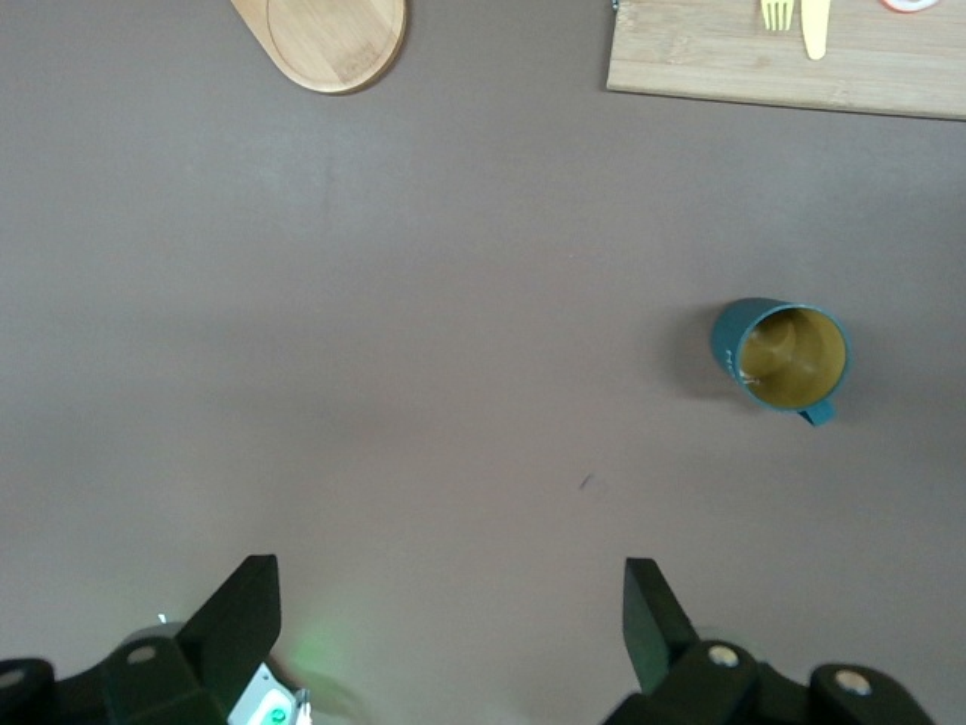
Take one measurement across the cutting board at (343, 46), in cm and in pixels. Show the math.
Actual span ~ 13.0 cm
Edges: (261, 46), (400, 46)
Span in pixels = 400 - 261 = 139 px
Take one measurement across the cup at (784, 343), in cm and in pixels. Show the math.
Actual span ~ 9.0 cm
Edges: (761, 403), (800, 303)
Span in pixels = sqrt((800 - 761)**2 + (403 - 303)**2) = 107 px
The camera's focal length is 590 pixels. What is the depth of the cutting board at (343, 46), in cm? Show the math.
Distance from the camera = focal length * actual span / span in pixels = 590 * 13.0 / 139 = 55.2 cm
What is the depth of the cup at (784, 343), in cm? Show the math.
Distance from the camera = focal length * actual span / span in pixels = 590 * 9.0 / 107 = 49.6 cm
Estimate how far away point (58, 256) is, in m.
0.610
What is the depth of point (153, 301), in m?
0.605
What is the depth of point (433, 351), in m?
0.574
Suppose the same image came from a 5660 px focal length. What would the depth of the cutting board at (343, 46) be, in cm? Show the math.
Distance from the camera = focal length * actual span / span in pixels = 5660 * 13.0 / 139 = 529.4 cm
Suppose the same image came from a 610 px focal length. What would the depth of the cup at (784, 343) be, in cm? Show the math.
Distance from the camera = focal length * actual span / span in pixels = 610 * 9.0 / 107 = 51.3 cm
